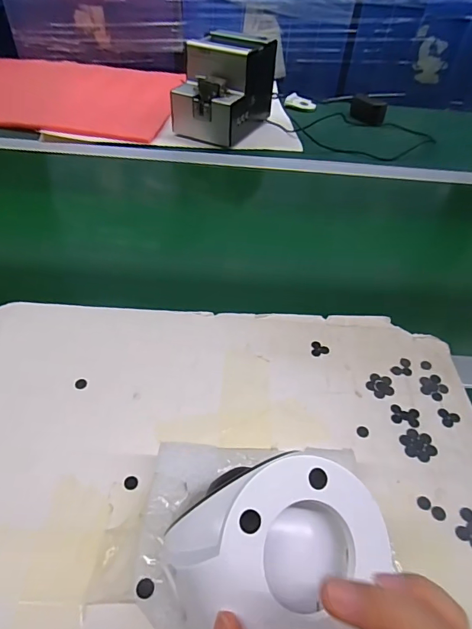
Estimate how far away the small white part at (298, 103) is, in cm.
96.0
